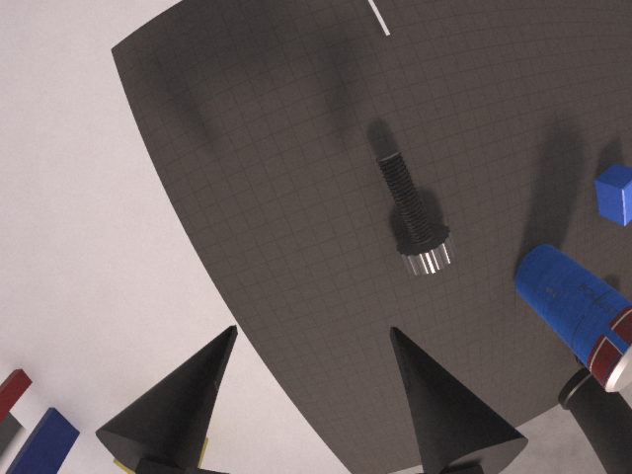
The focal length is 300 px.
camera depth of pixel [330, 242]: 20.7 centimetres
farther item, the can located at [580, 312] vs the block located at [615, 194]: The block
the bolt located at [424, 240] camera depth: 17.8 centimetres
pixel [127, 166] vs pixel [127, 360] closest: Pixel [127, 166]
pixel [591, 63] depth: 14.5 centimetres
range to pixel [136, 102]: 17.0 centimetres
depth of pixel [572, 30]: 13.6 centimetres
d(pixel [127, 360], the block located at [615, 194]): 157.0 centimetres
